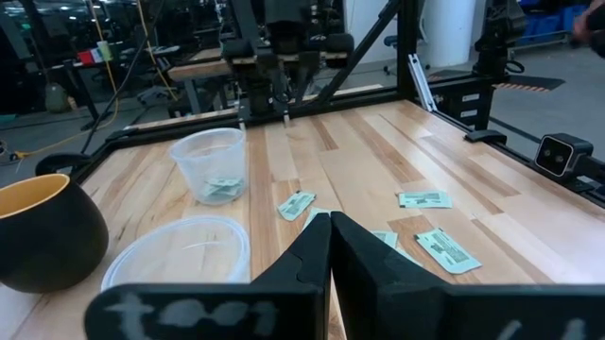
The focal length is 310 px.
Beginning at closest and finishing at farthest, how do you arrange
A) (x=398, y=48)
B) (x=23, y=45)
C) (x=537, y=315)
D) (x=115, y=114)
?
(x=537, y=315), (x=398, y=48), (x=115, y=114), (x=23, y=45)

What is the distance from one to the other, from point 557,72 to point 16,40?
667.9 cm

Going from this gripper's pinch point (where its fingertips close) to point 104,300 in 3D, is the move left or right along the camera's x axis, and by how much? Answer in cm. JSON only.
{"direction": "left", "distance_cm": 3.3}

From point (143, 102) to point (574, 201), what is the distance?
408.0 cm

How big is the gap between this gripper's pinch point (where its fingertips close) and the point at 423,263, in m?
0.23

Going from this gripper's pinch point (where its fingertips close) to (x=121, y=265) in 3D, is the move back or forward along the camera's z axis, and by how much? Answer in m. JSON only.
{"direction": "forward", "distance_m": 0.121}

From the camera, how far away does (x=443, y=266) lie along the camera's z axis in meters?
0.30

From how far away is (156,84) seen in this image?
3.75m

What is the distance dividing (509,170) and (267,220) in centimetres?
35.0

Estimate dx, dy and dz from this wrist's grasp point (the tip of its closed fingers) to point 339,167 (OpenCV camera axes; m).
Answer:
(0.048, -0.027, 0.394)

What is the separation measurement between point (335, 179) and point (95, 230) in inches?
12.45

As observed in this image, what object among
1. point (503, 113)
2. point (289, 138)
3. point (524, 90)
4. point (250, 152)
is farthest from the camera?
point (524, 90)

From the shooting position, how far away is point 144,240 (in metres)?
0.25

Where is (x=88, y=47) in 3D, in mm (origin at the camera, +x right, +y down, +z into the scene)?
(-2586, -1500, 3623)

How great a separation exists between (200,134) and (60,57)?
4445 mm

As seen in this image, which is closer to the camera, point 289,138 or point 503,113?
point 289,138

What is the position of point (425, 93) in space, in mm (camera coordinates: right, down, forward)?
(282, -183, 707)

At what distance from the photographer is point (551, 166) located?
1.293 ft

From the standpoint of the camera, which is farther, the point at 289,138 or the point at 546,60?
the point at 546,60

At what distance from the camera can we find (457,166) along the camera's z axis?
18.10 inches

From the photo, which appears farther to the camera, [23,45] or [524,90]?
[23,45]

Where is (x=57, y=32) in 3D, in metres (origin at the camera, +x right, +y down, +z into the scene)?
(-2.935, -1.666, 3.593)

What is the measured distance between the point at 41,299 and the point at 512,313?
1.442ft

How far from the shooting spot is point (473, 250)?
31.0 centimetres

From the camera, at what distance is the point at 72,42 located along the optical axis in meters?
3.60

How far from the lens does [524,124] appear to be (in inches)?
99.88

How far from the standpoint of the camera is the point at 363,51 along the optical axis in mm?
725
